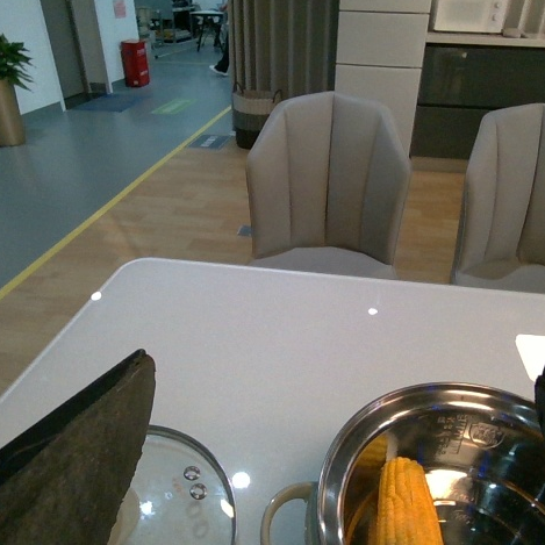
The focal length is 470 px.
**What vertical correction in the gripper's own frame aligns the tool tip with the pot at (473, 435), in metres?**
down 0.244 m

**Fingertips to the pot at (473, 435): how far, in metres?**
roughly 0.339 m

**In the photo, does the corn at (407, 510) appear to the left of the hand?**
no

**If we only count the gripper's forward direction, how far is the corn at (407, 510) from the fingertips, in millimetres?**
roughly 131 mm

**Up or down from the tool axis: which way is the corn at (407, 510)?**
down

